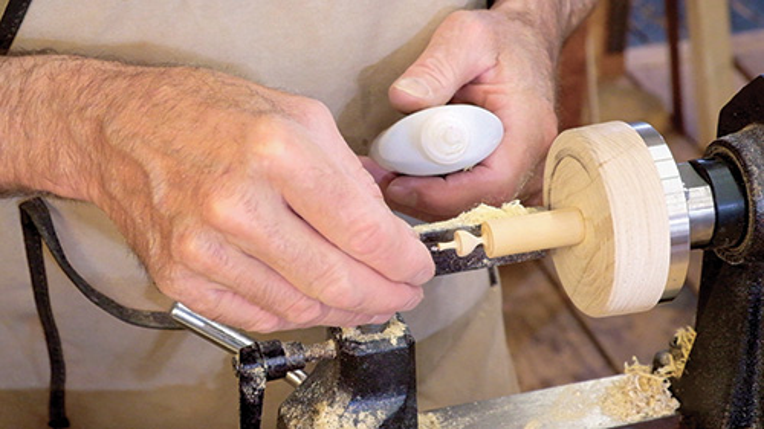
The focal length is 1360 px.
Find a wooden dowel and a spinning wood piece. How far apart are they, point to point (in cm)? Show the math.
Wooden dowel: pixel (532, 232), depth ≈ 67.1 cm
Spinning wood piece: pixel (604, 220), depth ≈ 64.9 cm
Difference across the image ≈ 3.2 cm
Depth difference = 67.1 − 64.9 = 2.2 cm
Straight-line distance = √(difference across the image² + depth difference²) = √(3.2² + 2.2²) = 3.9 cm
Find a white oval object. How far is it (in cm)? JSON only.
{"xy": [439, 141], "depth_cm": 74.0}
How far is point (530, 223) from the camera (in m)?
0.672
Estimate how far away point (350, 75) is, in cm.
86.1
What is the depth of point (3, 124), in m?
0.736
